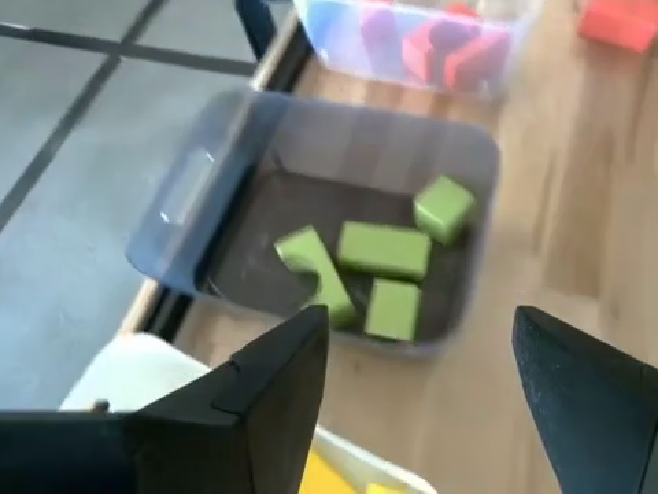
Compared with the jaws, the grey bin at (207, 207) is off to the left.
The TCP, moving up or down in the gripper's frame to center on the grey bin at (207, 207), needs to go 2.3 cm down.
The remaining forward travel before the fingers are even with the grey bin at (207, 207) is 21.0 cm.
